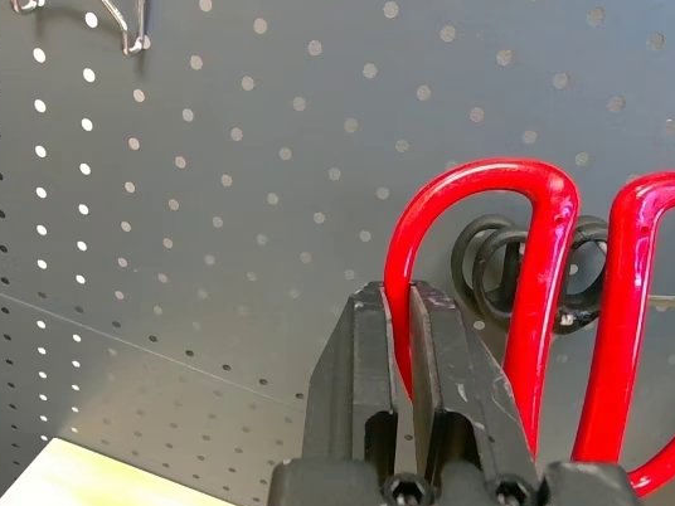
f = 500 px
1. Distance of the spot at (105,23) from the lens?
8.7in
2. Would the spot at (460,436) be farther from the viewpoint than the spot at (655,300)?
No
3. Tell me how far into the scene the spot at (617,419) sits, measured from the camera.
4.0in
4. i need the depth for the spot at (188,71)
8.8in
